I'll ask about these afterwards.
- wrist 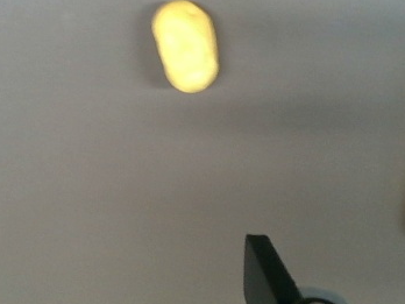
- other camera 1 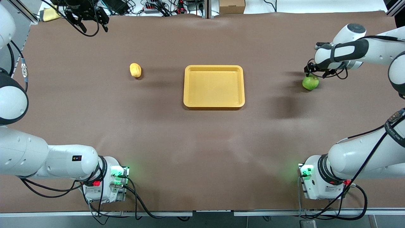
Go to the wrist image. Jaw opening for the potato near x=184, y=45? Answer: 59 mm
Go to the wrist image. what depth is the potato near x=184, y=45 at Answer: 439 mm
